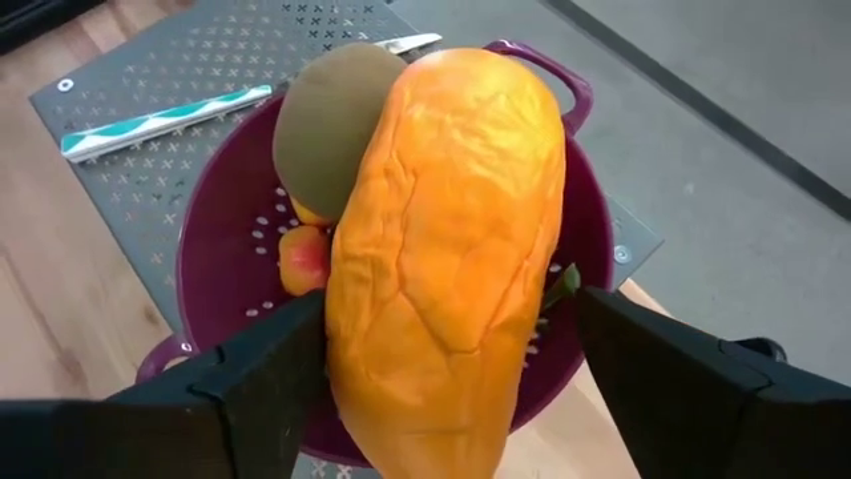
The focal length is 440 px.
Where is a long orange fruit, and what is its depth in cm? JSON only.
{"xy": [444, 252], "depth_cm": 8.6}
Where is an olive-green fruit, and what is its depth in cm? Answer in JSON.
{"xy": [326, 120], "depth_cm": 13.6}
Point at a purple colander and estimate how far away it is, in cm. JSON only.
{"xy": [214, 252], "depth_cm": 16.3}
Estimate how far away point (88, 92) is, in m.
0.267
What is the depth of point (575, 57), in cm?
152.2
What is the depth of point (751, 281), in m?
1.202
